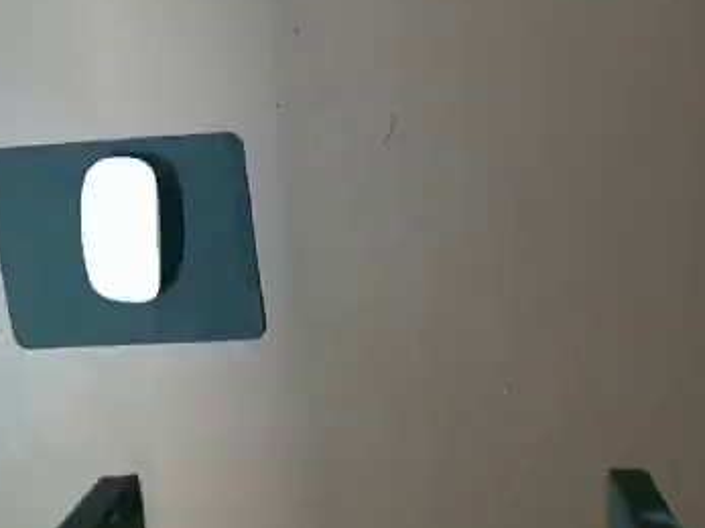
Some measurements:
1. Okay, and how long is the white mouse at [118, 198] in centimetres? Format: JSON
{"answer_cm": 11.0}
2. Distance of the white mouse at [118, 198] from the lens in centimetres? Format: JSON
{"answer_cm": 58.3}
